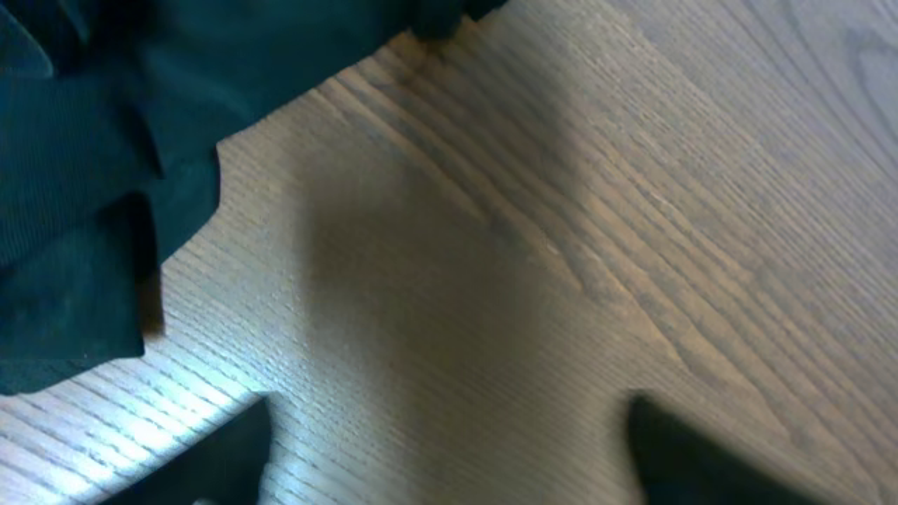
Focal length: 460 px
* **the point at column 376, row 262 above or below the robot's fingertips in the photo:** above
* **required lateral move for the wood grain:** right
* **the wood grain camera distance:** 23cm
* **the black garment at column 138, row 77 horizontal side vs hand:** left
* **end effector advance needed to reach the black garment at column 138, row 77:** 10cm
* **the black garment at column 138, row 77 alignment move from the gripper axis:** left 11cm, up 6cm
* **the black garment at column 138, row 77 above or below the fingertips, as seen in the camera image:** above
